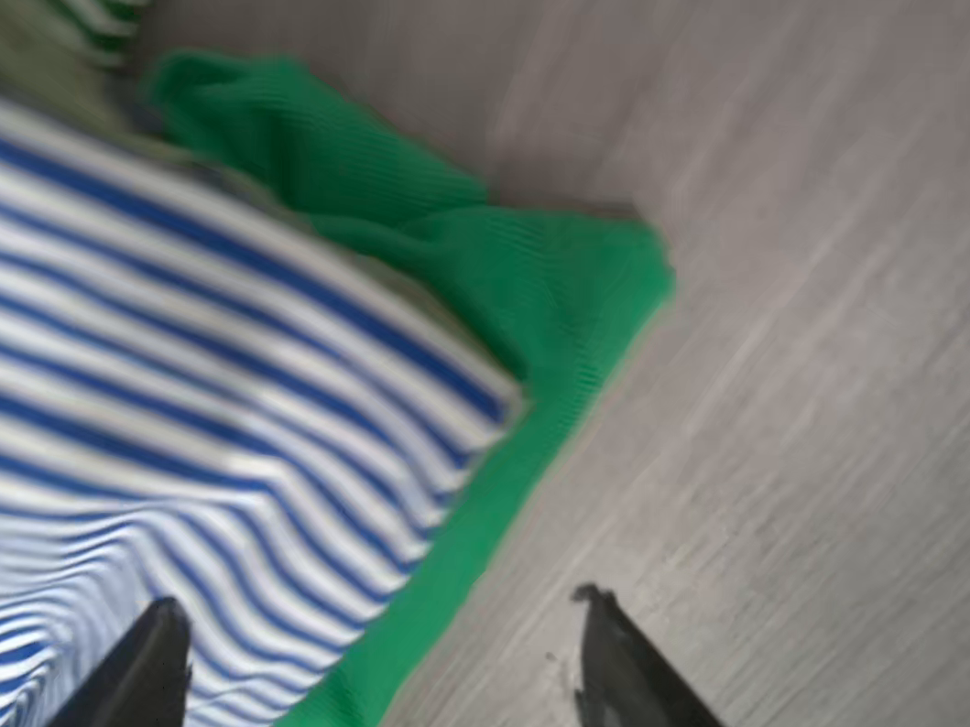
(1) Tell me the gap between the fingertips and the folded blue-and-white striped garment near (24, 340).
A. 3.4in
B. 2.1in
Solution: A.
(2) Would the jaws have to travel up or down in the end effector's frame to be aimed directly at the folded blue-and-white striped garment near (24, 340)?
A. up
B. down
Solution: A.
